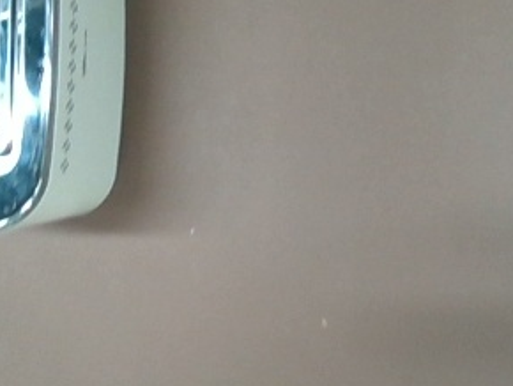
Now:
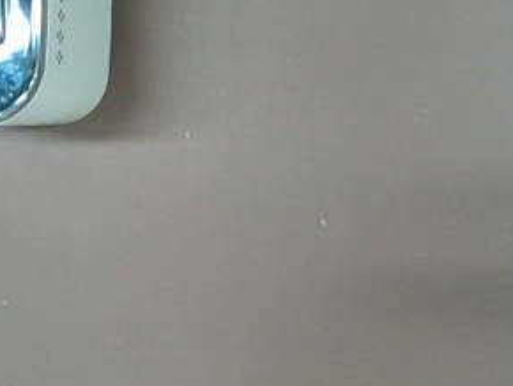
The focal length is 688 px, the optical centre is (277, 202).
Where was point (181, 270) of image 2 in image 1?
[180, 365]
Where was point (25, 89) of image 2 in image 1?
[29, 197]
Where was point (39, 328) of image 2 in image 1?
out of view
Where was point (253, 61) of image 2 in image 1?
[259, 160]
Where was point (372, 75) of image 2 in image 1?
[377, 178]
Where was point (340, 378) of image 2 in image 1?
out of view
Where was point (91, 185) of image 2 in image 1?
[94, 276]
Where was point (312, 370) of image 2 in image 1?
out of view
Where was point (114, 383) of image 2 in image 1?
out of view
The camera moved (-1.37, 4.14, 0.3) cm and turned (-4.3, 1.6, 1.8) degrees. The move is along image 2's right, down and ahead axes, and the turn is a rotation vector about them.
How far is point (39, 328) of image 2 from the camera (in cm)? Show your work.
In image 1: out of view, so can't triangulate
Estimated depth ≈ 62.1 cm
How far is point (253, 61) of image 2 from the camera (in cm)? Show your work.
In image 1: (259, 160)
Lens distortion: small
Corrected for the turn = (259, 160) rotated by (4.3, -1.6, -1.8) degrees = (237, 109)
Disparity in y = 109 − 61 = 48 px
Pixels from centre = 109 − 202 = -93 px
Depth = (focal length × move down − pixels from centre × move ahead) / disparity = (688 × 4.14 − (-93) × 0.3) / 48 = (2848.32 − (-27.9)) / 48 = 2876.22 / 48 = 59.9 cm
